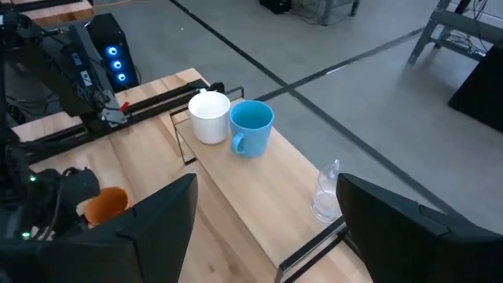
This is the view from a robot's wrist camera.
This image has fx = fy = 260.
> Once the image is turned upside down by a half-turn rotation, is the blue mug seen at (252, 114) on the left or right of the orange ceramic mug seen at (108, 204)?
Left.
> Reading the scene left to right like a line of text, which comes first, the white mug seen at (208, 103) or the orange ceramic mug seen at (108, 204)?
The orange ceramic mug.
